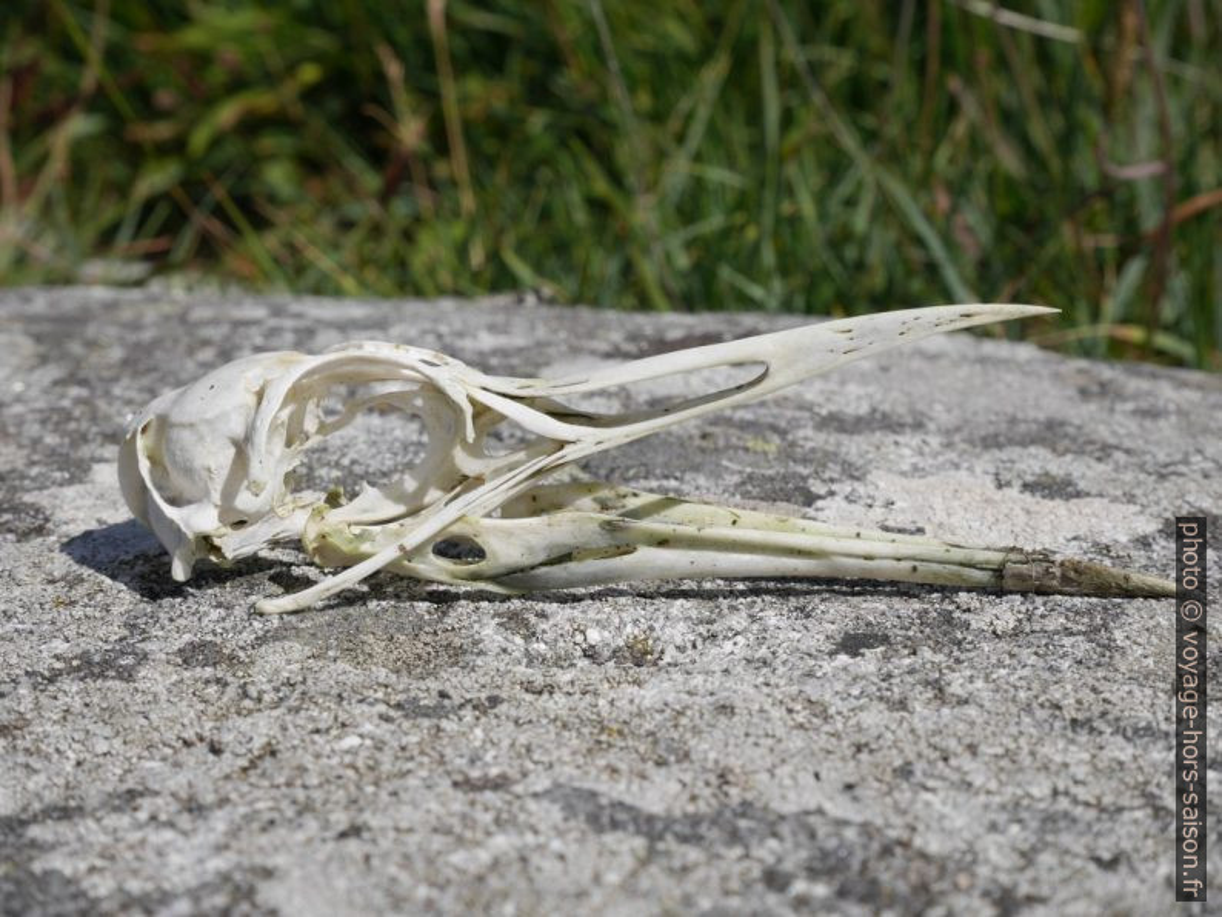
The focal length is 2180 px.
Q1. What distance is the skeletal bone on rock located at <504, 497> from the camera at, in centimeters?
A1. It's 26.5 cm away.

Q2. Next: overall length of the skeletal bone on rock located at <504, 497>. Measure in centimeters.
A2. It measures roughly 12.8 cm.

